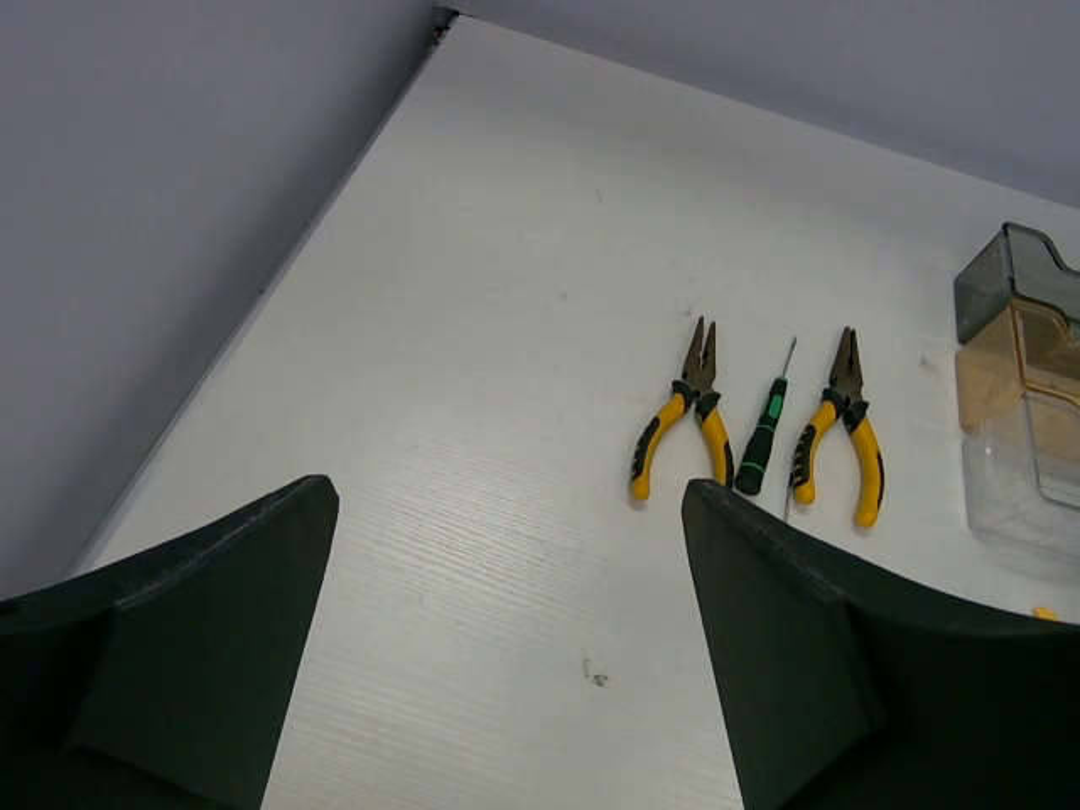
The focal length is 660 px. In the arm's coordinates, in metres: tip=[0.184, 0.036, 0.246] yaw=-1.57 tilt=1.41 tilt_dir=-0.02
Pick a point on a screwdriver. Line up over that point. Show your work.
Screwdriver: pixel (760, 448)
Where the gripper would land: (467, 670)
Gap right in the image ≈ 0.185 m
Gap up in the image ≈ 0.143 m
Image right, in the arm's axes = (cos(yaw), sin(yaw)) = (cos(-1.57), sin(-1.57)) = (0.001, -1.000)
Image up, in the arm's axes = (-sin(yaw), cos(yaw)) = (1.000, 0.001)
Move = gap right × image right + gap up × image up = 0.185 × (0.001, -1.000) + 0.143 × (1.000, 0.001) = (0.143, -0.185) m
Goal = tip + move = (0.184, 0.036) + (0.143, -0.185) = (0.327, -0.149) m
Distance to move = √(0.143² + (-0.185)²) = 0.234 m
Lined up already (within 0.02 m)? 0.234 ≥ 0.02, so no
